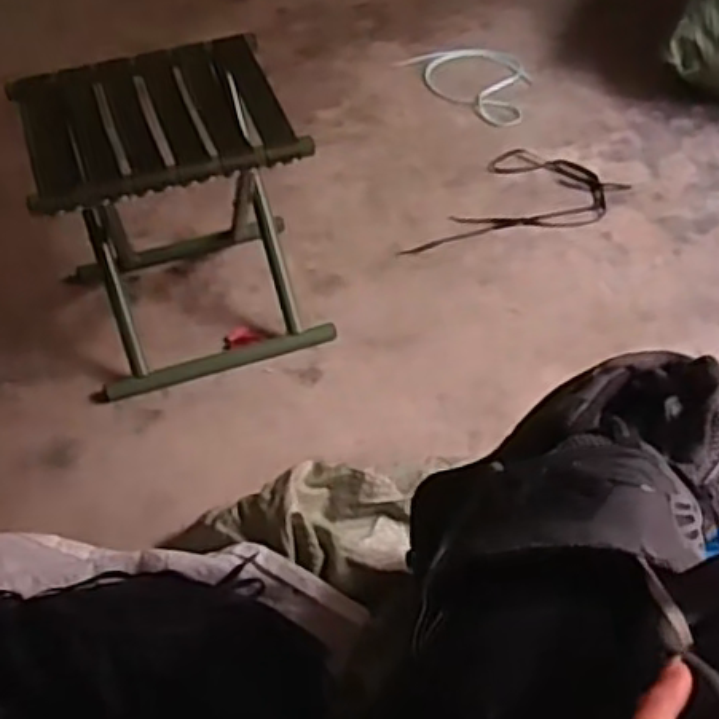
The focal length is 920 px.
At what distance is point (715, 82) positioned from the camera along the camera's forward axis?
158.2 cm

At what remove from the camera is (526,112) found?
5.366ft

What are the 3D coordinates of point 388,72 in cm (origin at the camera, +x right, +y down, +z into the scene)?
(5.6, -53.7, 179.2)

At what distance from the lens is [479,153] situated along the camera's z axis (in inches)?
60.86

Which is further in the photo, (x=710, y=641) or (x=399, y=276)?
(x=399, y=276)

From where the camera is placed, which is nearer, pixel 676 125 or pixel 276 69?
pixel 676 125

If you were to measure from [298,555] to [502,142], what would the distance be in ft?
3.00

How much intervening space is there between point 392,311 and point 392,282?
59mm

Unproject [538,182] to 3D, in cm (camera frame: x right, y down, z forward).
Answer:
(28.6, -27.9, 148.7)

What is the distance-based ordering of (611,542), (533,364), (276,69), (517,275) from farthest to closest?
(276,69) → (517,275) → (533,364) → (611,542)

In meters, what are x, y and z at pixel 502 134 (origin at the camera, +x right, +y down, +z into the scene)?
(0.244, -0.376, 1.585)

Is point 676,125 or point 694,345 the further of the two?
point 676,125

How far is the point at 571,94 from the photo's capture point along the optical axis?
5.488 ft

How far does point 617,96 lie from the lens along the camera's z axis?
5.487 ft

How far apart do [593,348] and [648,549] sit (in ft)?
2.68

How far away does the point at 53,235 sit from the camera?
1.40 metres

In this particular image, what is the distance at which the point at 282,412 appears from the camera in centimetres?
116.4

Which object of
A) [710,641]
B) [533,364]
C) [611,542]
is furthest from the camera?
[533,364]

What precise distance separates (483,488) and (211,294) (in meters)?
0.94

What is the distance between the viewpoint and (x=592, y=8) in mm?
1897

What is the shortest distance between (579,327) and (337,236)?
0.40m

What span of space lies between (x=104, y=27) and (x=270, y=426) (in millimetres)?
1147

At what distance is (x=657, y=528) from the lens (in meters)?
0.45
